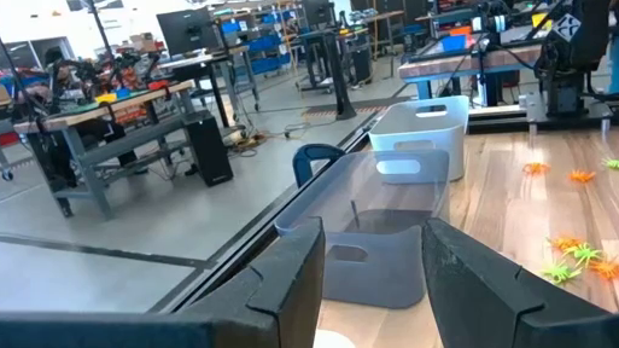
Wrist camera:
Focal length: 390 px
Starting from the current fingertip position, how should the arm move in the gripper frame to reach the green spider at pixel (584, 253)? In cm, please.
right: 21.8 centimeters, down: 14.3 centimeters and forward: 22.1 centimeters
